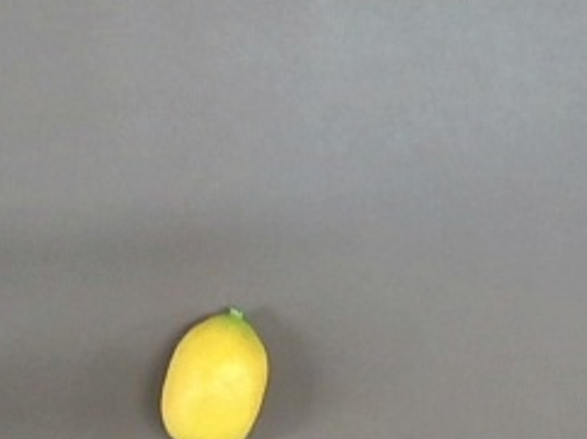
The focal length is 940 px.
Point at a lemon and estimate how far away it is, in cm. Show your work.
Pixel: (214, 384)
Edges: (166, 366), (265, 399)
Apparent size = √((265 − 166)² + (399 − 366)²) = 104 px
Physical size ≈ 6.3 cm
Depth = focal length × physical size / apparent size = 940 × 6.3 / 104 = 56.9 cm
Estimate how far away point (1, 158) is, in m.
0.590
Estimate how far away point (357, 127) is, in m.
0.595
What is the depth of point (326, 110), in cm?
59.4
